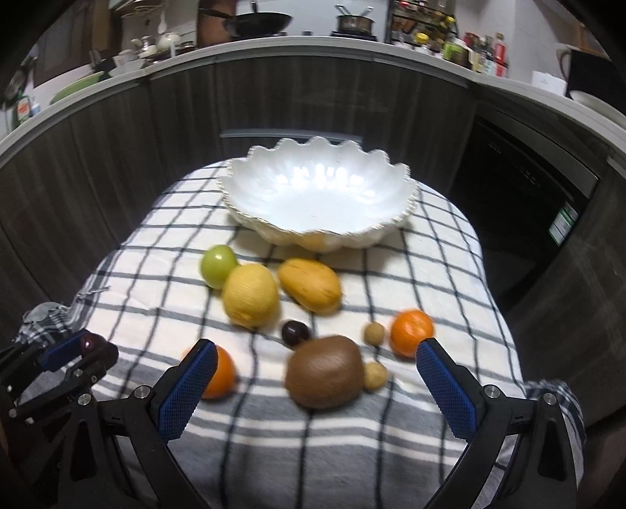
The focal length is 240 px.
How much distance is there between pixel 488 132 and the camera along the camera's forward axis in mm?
533

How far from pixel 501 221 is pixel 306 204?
0.55 m

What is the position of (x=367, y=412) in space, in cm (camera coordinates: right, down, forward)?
(4.3, 12.2, 17.8)

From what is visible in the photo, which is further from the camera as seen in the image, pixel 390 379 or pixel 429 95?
pixel 429 95

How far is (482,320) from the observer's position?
9.60 inches

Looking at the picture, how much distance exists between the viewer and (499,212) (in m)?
0.53

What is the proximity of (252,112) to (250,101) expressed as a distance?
52 mm

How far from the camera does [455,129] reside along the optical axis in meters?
0.69

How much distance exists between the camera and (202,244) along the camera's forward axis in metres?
0.30

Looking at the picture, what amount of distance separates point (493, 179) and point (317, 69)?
2.229 ft

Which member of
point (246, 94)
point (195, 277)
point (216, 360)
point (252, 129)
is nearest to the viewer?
point (216, 360)

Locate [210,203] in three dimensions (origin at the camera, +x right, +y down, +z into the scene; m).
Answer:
(-0.182, -0.114, 0.373)

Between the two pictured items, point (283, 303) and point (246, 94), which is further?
point (246, 94)

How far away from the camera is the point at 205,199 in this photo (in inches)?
15.00

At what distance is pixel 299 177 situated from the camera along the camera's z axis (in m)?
0.42

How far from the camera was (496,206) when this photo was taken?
54.3 centimetres

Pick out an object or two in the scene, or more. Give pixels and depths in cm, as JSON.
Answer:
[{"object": "green apple", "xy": [218, 265], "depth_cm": 23.1}, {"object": "mango", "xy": [310, 291], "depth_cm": 22.9}, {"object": "lemon", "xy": [250, 300], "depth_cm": 19.8}, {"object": "brown kiwi", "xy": [324, 377], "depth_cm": 15.6}]

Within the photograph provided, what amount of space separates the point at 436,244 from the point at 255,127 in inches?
32.90
